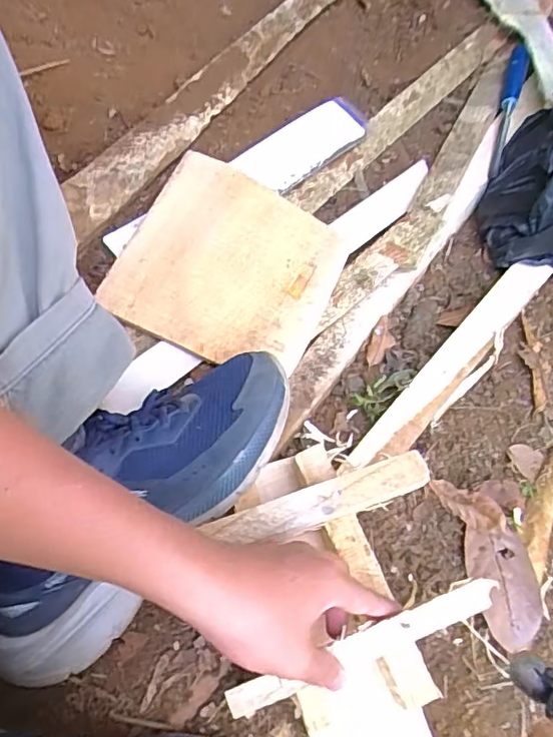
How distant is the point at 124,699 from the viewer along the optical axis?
409 mm

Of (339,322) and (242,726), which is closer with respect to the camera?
(242,726)

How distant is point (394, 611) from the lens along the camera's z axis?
39.3cm

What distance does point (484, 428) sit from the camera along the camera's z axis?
1.795 ft

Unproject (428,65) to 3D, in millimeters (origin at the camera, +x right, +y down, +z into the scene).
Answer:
(187, -374, 703)

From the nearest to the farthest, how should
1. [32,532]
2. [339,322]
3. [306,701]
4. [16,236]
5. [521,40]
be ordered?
[32,532], [16,236], [306,701], [339,322], [521,40]

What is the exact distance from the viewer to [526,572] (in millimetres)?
479

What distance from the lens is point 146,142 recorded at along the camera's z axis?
1.920ft

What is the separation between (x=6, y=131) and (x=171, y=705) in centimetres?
40.8

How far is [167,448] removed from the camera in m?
0.419

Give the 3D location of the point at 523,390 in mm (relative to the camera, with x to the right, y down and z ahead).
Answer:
(244, 21, 563)

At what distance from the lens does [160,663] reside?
0.424 m

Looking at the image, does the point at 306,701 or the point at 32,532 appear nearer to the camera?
the point at 32,532

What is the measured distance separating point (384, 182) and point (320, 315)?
199 millimetres

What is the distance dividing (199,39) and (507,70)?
1.247ft

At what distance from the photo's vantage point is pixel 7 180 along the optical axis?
349 mm

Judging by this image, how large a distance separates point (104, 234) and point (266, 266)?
0.159 m

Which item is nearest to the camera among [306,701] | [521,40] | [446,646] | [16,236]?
[16,236]

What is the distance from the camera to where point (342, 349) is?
1.849 ft

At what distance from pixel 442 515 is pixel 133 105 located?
0.523m

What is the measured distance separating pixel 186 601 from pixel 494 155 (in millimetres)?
589

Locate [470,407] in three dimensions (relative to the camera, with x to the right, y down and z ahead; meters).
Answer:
(0.190, 0.038, 0.558)

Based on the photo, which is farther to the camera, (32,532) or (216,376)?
(216,376)
